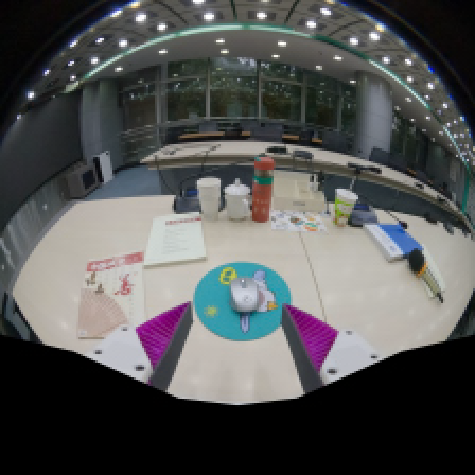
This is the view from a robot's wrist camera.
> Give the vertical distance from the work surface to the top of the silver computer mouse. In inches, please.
It reaches 1.5 inches.
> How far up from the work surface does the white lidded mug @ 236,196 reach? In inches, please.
It's 4.9 inches tall.
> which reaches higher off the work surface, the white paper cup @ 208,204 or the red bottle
It's the red bottle.
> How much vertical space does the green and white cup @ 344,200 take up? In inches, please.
I'd say 5.2 inches.
